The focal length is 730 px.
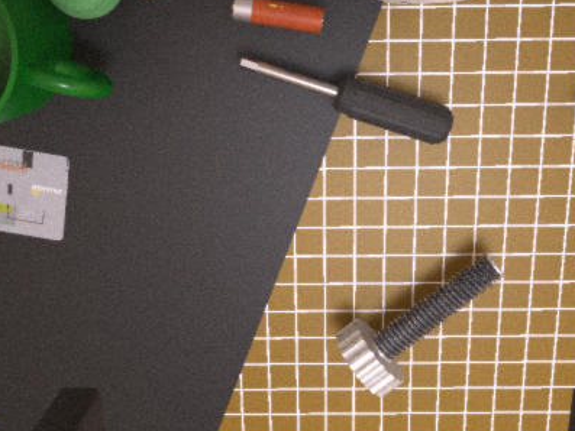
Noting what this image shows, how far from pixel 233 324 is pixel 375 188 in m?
0.127

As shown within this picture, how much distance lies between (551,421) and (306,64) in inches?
11.33

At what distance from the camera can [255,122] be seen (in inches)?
17.18

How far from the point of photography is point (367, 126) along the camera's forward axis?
435 millimetres

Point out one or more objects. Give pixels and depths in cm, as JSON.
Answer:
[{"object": "battery", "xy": [277, 13], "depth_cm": 40.5}, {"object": "bolt", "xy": [396, 337], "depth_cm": 43.8}, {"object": "screwdriver", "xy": [370, 103], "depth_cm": 40.9}]

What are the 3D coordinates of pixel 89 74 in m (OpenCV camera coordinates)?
(-0.109, -0.077, 0.405)

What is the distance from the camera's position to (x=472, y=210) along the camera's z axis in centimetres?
44.7

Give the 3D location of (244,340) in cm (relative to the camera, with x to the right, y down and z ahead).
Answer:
(-2.8, 8.2, 47.6)

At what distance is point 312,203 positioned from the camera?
0.449 metres

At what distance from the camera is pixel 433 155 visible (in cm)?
43.8

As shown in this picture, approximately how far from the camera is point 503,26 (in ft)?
1.366

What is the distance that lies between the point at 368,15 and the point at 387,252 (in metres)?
0.144

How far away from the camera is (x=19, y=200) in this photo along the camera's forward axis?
17.87 inches

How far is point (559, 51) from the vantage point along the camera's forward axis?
41.9cm
